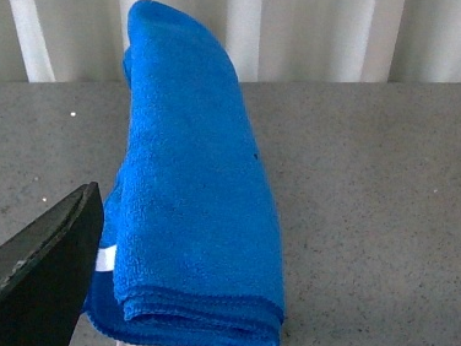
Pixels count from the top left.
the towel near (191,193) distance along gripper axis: 7 inches.
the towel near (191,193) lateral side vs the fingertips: Left.
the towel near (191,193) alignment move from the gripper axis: Left 2 inches / down 6 inches.
